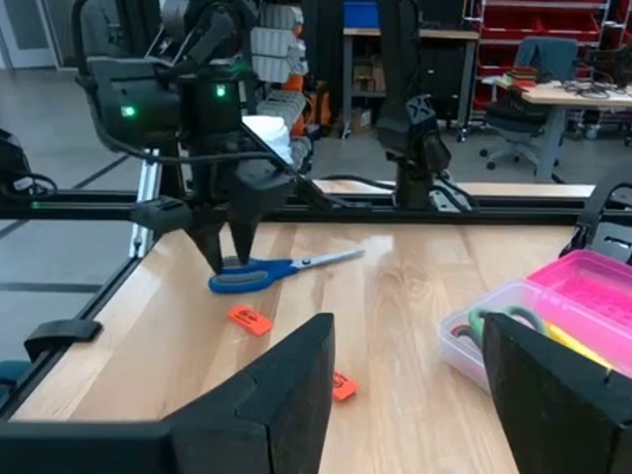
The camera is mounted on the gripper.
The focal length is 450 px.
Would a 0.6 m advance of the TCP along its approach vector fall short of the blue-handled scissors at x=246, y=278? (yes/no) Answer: no
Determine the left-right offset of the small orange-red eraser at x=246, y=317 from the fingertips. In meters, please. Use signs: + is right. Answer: -0.131
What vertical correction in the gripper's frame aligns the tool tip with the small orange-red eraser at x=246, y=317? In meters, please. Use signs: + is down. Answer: 0.165
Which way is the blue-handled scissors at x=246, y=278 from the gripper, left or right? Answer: left
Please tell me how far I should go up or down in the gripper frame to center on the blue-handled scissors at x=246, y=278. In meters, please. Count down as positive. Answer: 0.149
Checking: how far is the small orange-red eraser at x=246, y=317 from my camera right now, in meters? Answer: 0.454
